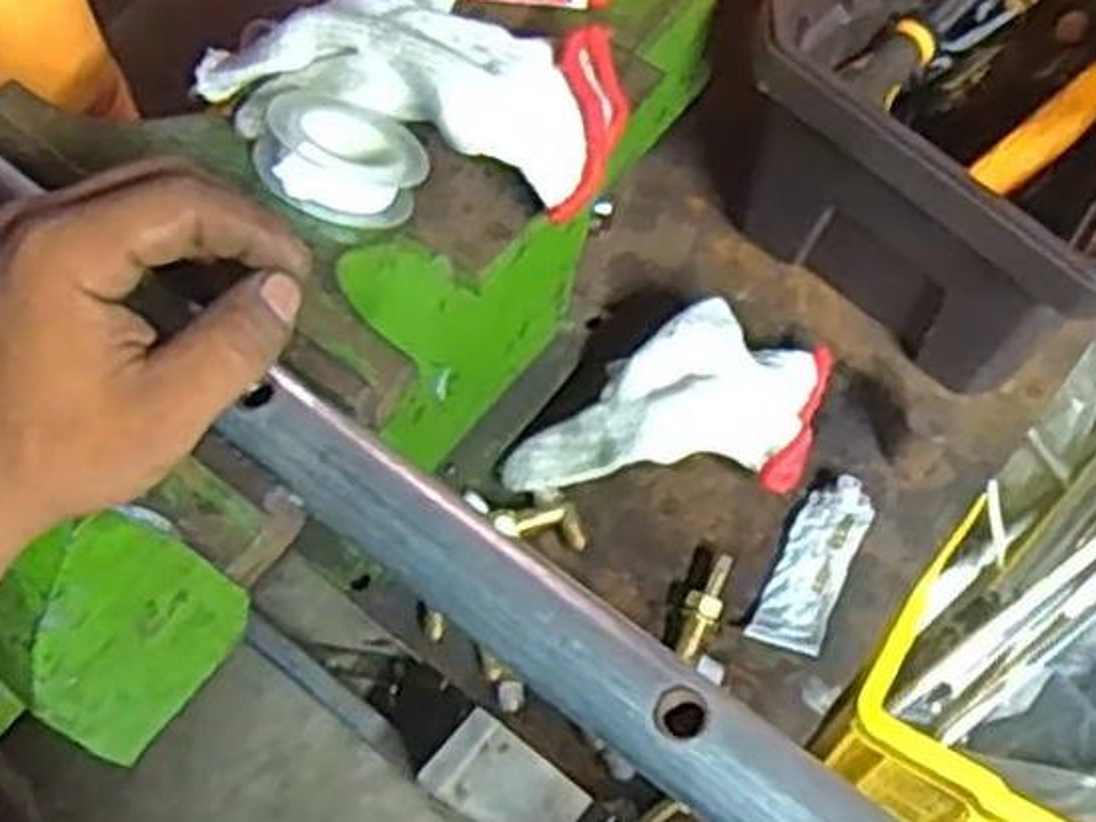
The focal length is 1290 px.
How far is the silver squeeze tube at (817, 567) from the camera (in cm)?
61.9
